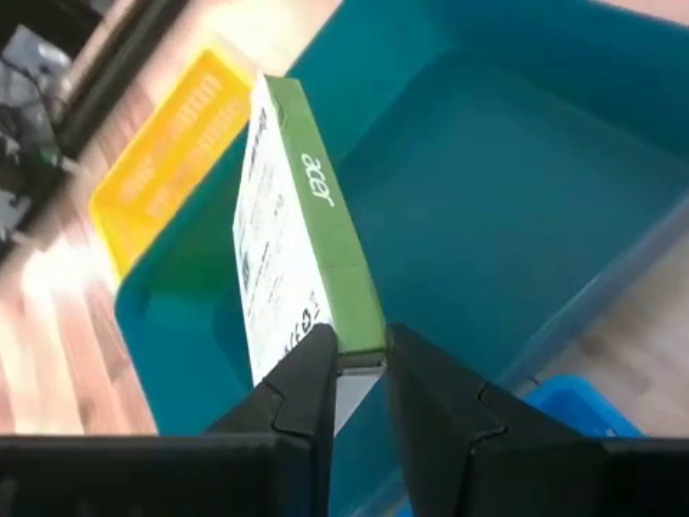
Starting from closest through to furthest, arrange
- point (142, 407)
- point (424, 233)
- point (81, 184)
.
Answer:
point (424, 233), point (142, 407), point (81, 184)

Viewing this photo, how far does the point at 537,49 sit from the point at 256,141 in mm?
135

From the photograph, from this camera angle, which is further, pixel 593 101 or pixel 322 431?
pixel 593 101

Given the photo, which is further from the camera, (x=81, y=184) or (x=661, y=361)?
(x=81, y=184)

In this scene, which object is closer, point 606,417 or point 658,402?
point 606,417

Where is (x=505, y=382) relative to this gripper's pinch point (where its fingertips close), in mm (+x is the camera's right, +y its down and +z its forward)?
(48, 20, 43)

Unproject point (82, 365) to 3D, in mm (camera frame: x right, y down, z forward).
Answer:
(-226, 92, 387)

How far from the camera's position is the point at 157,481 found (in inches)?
1.39

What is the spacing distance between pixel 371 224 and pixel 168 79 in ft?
1.034

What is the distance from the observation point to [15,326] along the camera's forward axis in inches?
18.69

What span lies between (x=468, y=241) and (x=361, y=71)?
0.379 ft

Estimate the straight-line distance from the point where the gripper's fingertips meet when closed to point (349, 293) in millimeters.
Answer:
12

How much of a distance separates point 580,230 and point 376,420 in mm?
133

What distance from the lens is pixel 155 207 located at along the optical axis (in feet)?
1.213

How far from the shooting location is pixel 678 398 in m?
0.179

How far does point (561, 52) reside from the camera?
0.661ft

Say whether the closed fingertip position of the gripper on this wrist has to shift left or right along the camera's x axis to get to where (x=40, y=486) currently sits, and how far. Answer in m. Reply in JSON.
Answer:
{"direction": "left", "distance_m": 0.028}

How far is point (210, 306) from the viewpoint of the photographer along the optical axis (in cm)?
31.2

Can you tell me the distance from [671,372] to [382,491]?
0.119 meters

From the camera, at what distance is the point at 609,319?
0.198 metres

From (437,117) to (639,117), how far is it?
0.107 metres

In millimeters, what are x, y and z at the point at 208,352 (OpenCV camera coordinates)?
(-86, 60, 292)

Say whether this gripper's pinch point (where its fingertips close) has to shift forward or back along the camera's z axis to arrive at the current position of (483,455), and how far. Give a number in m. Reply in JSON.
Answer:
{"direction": "back", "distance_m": 0.052}

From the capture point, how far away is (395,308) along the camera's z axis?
0.254 m

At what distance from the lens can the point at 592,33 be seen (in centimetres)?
17.9

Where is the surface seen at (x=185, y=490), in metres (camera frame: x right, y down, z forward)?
(-0.012, 0.018, 0.036)

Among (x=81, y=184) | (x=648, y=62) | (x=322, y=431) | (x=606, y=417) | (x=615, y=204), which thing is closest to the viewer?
(x=322, y=431)
